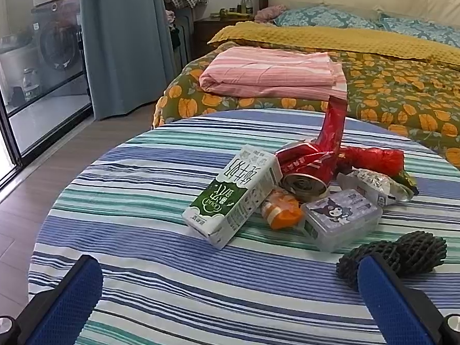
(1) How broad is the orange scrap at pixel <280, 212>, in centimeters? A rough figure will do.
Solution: Probably around 4 cm.
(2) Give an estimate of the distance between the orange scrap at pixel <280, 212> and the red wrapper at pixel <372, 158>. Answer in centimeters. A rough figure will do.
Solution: approx 17 cm
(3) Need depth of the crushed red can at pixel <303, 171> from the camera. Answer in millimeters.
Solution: 357 mm.
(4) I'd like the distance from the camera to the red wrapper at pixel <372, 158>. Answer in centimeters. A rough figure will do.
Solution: 40 cm, roughly.
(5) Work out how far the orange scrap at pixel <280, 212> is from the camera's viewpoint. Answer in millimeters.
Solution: Depth: 342 mm.
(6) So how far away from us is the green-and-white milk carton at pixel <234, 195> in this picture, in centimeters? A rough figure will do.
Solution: Maybe 33 cm.
